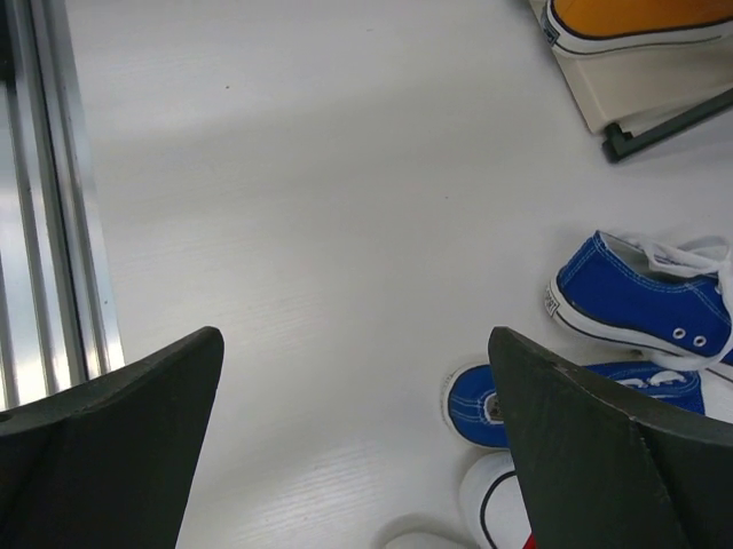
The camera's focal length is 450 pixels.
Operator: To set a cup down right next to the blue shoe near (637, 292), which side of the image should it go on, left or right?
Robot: right
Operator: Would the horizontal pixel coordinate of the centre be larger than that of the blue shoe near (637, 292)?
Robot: no
